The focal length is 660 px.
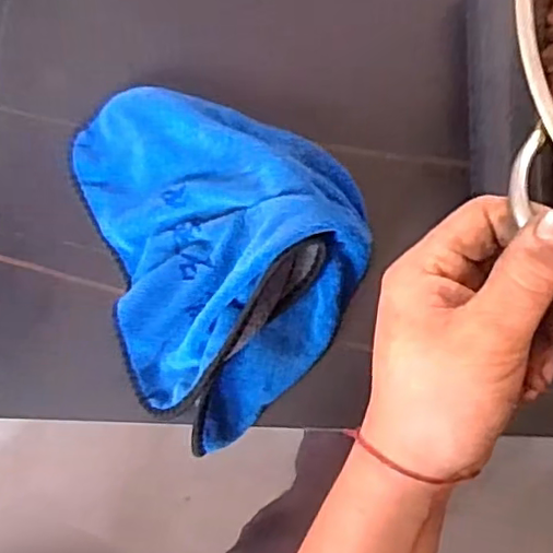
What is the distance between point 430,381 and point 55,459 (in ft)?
2.850

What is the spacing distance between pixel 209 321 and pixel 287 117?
37.5cm

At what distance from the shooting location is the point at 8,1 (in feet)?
1.785

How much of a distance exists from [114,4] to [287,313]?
0.355m

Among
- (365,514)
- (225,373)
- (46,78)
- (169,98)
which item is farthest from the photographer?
(46,78)

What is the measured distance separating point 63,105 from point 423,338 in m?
0.438

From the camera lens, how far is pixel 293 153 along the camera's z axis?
0.459m

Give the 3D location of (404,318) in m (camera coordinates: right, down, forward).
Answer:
(0.053, 0.018, 0.276)

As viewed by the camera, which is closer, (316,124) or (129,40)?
(129,40)

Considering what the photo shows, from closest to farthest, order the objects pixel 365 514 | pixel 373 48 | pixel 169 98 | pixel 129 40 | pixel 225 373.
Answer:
1. pixel 365 514
2. pixel 225 373
3. pixel 169 98
4. pixel 129 40
5. pixel 373 48

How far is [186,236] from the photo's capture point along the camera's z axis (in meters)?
0.467

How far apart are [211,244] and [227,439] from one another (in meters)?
0.135

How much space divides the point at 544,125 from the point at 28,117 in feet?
1.385

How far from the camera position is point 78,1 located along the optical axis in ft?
1.949

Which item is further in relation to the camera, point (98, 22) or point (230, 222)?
point (98, 22)

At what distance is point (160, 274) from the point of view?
456 millimetres

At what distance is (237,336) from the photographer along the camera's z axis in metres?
0.413

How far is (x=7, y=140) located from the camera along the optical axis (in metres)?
0.542

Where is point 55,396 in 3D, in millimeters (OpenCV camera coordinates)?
(-180, 97, 521)

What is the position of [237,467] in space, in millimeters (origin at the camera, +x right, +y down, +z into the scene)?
(-58, 286, 962)

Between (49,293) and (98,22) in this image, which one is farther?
(98,22)

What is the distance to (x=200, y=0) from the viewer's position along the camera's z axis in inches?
26.39

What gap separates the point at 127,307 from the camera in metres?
0.447
